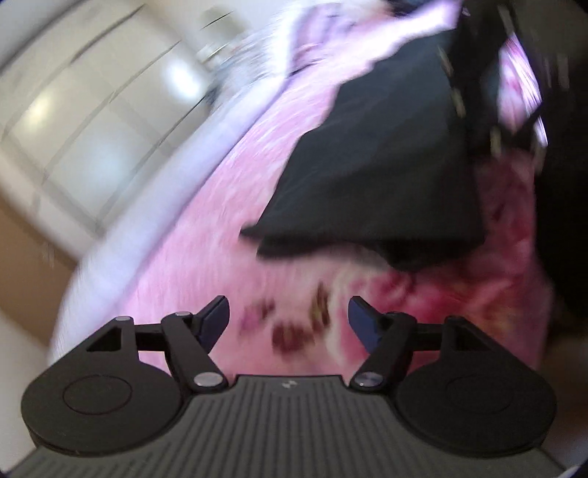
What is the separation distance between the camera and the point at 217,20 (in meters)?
1.58

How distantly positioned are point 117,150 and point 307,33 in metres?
1.69

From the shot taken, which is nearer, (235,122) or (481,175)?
(481,175)

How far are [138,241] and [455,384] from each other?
2.852 ft

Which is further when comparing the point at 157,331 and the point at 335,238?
the point at 335,238

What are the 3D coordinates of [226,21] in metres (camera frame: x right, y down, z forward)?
(-0.503, -1.685, 1.571)

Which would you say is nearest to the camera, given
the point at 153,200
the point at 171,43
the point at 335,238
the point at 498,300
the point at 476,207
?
the point at 498,300

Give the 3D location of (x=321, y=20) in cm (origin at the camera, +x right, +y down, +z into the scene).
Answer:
(14.4, -108.5, 102.5)

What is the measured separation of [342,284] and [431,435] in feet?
0.59

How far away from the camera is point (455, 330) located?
85 millimetres

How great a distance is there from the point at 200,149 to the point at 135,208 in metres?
0.30

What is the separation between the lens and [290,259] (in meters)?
0.29

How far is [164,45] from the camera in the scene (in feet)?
5.95

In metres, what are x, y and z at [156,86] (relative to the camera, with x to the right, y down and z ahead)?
(-1.163, -1.327, 1.880)

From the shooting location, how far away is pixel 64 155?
4.992 feet

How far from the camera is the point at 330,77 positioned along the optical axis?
69.8cm

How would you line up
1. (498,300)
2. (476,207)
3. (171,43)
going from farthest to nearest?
(171,43)
(476,207)
(498,300)

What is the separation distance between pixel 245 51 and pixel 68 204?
1703mm

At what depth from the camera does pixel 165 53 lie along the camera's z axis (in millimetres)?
1845

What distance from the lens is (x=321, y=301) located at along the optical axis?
8.84 inches

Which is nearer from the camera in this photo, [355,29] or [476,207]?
[476,207]

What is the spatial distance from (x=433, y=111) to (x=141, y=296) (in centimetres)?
73.7

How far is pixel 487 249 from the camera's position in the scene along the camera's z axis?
14.8cm
